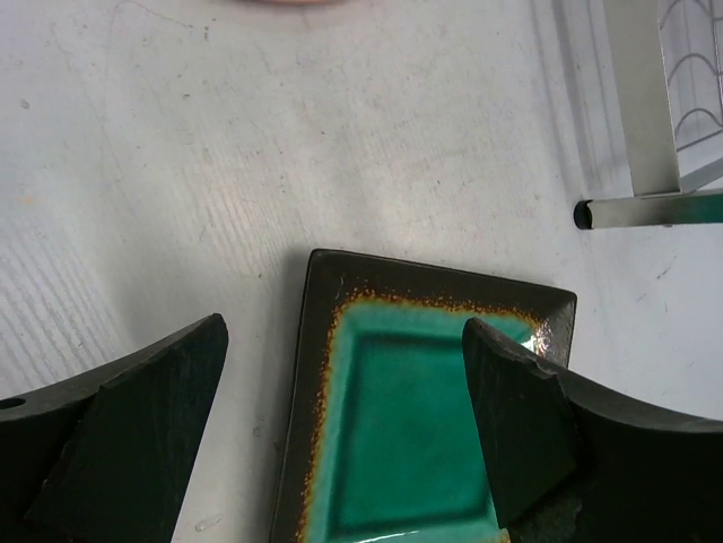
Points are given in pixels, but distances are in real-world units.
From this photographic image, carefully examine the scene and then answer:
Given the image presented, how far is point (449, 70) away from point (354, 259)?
14.4cm

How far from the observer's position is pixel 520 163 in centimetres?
31.2

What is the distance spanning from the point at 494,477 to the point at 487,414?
0.64 inches

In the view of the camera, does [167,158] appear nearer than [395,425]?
Yes

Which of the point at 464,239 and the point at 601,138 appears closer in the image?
the point at 464,239

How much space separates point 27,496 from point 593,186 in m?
0.381

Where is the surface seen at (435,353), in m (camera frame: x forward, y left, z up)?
(0.277, -0.046, -0.047)

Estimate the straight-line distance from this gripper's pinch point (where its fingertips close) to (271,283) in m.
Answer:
0.100

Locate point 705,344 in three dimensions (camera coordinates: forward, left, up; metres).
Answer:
(0.437, -0.344, -0.066)

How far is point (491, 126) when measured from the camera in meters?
0.299

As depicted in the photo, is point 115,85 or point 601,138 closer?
point 115,85

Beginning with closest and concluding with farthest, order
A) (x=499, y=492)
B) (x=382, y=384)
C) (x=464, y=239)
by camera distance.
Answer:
(x=499, y=492)
(x=382, y=384)
(x=464, y=239)

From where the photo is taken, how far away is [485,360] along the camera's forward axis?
0.409ft

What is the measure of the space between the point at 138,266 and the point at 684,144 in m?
0.446

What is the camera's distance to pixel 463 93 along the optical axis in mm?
287

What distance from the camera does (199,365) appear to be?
12.6cm

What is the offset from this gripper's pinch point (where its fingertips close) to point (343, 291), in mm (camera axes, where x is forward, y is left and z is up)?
(88, 3, 10)

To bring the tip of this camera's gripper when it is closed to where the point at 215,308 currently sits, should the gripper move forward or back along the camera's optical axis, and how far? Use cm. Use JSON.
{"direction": "forward", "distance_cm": 7.8}

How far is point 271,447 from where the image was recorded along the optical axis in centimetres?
24.5

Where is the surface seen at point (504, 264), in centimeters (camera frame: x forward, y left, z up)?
(31.2, -10.1, 1.0)

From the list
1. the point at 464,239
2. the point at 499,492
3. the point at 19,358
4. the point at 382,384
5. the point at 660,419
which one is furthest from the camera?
the point at 464,239

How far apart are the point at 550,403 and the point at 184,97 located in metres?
0.211

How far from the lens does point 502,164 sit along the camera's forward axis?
0.305 metres

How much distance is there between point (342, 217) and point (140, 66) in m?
0.123

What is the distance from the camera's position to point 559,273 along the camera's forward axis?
1.108 ft

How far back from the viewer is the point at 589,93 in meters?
0.337

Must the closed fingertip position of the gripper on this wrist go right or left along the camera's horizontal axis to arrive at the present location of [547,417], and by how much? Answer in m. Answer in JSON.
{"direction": "right", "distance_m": 0.042}
